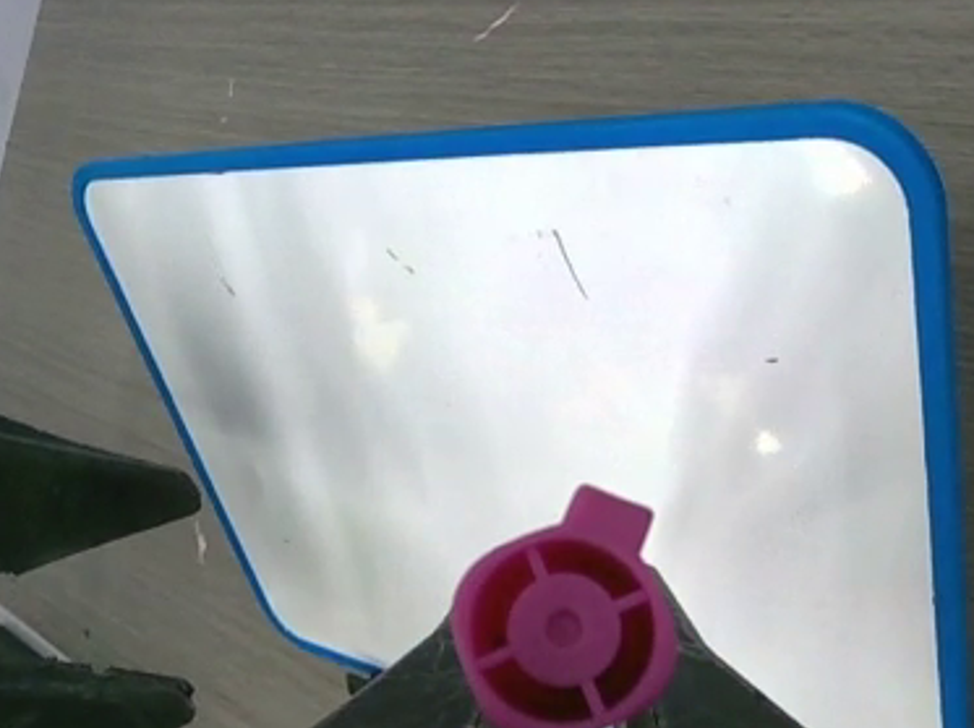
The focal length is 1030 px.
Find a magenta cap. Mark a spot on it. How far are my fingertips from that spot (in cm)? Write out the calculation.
Where the fingertips would meet: pixel (574, 581), depth ≈ 14.9 cm
Magenta cap: pixel (565, 630), depth ≈ 8.4 cm
Forward = object depth - fingertip depth = 8.4 - 14.9 = -6.5 cm
Right of the fingertips ≈ 0.0 cm
Down from the fingertips ≈ -0.4 cm
Distance = √(forward² + right² + down²) = √((-6.5)² + 0.0² + (-0.4)²) = 6.5 cm
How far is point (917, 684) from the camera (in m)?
0.247
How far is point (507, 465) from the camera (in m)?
0.291
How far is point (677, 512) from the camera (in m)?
0.262
